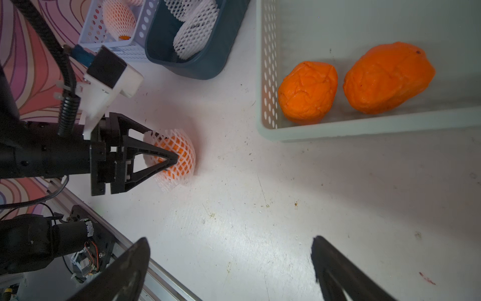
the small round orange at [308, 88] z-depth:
182 millimeters
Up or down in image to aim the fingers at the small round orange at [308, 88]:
Up
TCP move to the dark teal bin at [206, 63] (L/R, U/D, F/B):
Left: 44 millimeters; up: 83 millimeters; forward: 240 millimeters
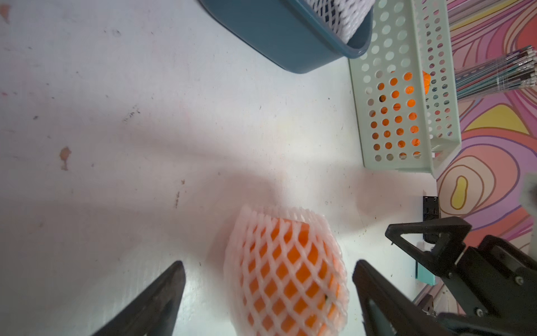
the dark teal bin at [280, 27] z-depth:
131 millimeters
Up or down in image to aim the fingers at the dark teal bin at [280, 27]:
Up
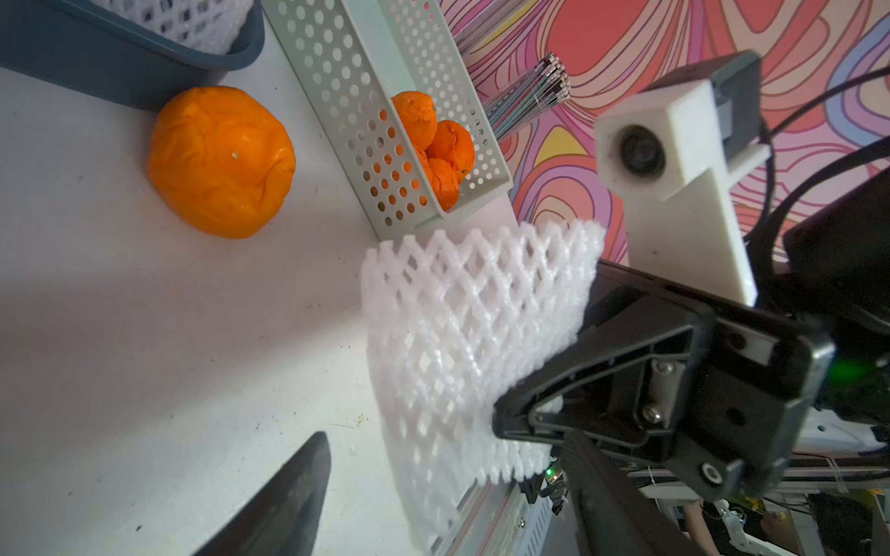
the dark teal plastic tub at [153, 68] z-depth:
150 millimeters
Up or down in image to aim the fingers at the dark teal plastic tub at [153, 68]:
Up
